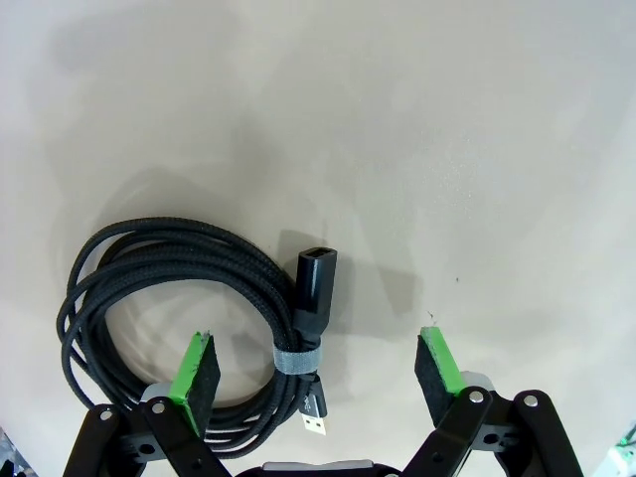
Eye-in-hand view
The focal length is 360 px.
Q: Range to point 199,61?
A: 4.5in
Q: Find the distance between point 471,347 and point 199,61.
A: 7.0in
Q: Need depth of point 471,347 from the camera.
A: 6.5in
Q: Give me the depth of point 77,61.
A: 4.4in
